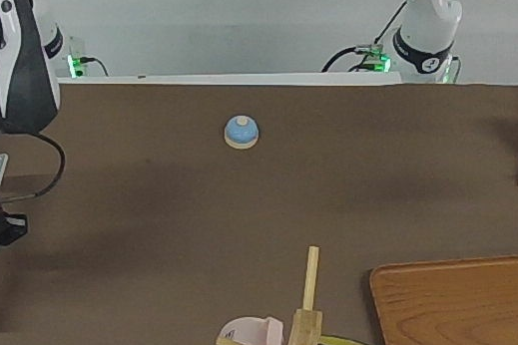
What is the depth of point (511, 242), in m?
1.032
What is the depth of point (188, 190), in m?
1.090
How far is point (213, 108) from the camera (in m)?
1.207
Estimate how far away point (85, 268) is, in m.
0.994
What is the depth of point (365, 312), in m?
0.958
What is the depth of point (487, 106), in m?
1.214
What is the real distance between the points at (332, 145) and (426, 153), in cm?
17.4
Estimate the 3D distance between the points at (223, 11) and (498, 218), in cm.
110.0
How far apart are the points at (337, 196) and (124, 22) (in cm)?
107.4
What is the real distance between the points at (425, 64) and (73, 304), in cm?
87.5
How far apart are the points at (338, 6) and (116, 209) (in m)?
1.129
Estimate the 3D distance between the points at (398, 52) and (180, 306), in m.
0.766
